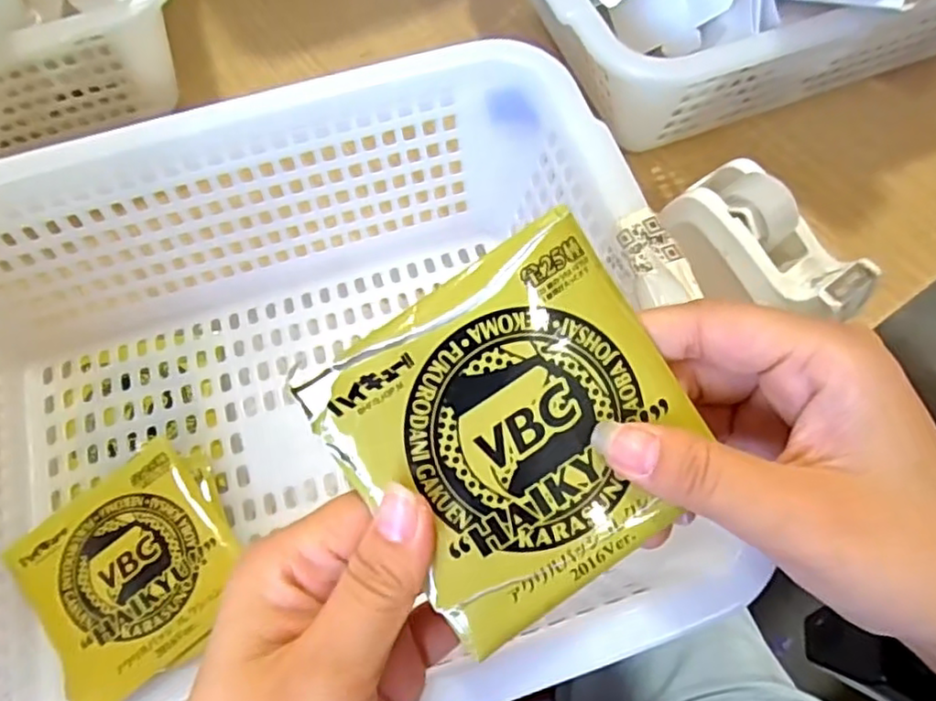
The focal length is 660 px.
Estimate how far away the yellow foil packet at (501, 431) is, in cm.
17.3
